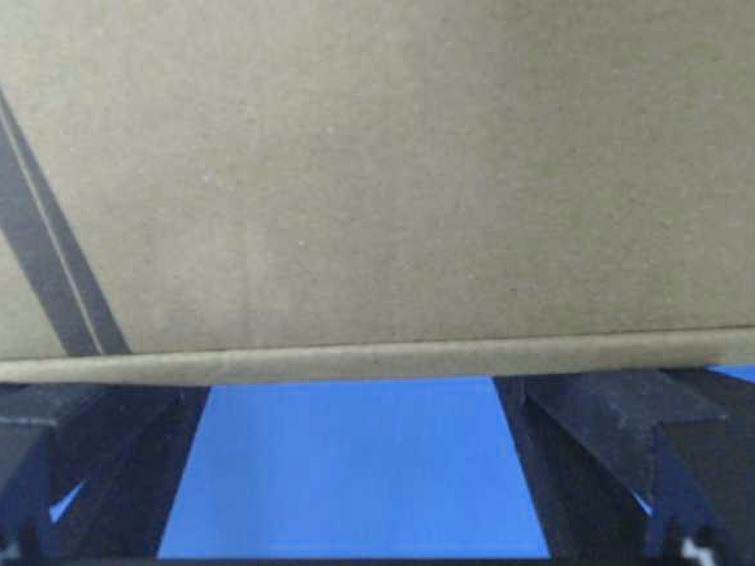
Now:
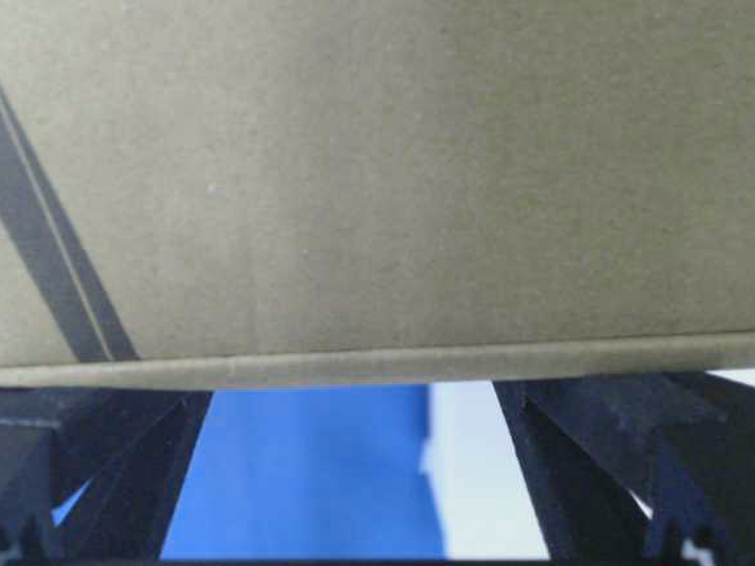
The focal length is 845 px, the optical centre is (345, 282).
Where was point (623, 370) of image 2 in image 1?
moved
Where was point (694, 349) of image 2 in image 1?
moved
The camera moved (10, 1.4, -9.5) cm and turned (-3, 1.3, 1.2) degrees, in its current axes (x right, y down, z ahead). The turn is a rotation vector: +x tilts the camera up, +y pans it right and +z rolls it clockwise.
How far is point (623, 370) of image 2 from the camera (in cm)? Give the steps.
Match in image 1: it moved, so can't triangulate
Depth ≈ 10.5 cm
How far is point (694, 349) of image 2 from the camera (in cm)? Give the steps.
Match in image 1: it moved, so can't triangulate
Depth ≈ 10.3 cm
